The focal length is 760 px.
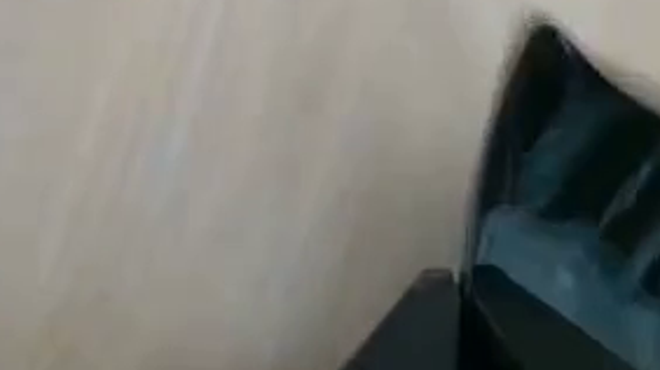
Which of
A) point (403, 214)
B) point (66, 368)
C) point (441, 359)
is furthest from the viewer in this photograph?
point (403, 214)

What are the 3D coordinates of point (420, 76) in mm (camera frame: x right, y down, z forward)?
(18, -22, 152)

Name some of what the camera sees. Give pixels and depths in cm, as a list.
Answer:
- leaf-like plate (628, 247): 14.2 cm

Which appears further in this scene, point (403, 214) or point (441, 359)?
point (403, 214)

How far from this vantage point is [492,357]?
8.4 cm

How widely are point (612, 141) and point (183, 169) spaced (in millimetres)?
81

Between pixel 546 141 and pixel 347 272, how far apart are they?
0.147 feet

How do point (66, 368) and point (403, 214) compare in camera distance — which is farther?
point (403, 214)

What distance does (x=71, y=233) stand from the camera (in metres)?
0.13

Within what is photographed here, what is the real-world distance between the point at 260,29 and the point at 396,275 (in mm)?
53

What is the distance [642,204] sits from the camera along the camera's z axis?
0.14 meters

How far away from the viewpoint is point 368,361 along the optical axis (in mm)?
75

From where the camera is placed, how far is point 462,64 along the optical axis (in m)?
0.16

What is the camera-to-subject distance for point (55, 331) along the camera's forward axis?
0.12 metres

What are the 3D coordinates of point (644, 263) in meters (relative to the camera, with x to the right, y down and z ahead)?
(0.061, 0.015, 0.142)

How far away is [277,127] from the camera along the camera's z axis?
0.463 feet

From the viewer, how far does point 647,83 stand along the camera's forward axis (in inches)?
6.60
